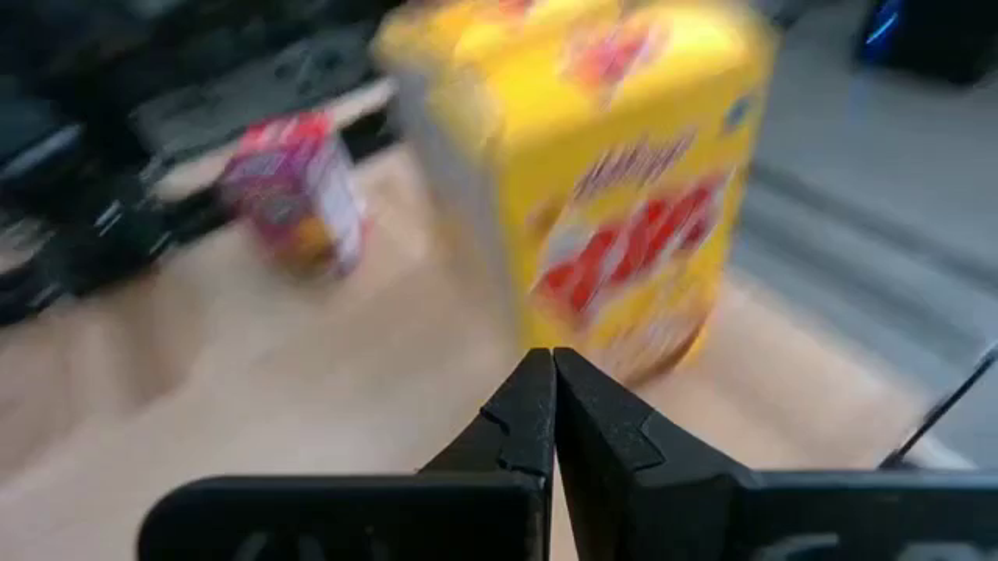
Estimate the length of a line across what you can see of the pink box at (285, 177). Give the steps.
Real size ≈ 14.1 cm
Edges: (267, 122), (318, 275)
Size in the image = √((318 - 267)² + (275 - 122)²) = 161 px
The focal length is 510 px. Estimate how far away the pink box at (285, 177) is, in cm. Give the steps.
Distance = focal length · real size / size in the image = 510 · 14.1 / 161 = 44.7 cm
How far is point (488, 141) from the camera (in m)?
0.097
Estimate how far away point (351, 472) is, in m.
0.184
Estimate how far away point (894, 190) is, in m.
1.681
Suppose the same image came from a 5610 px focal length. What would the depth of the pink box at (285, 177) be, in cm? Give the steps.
Distance = focal length · real size / size in the image = 5610 · 14.1 / 161 = 491.3 cm
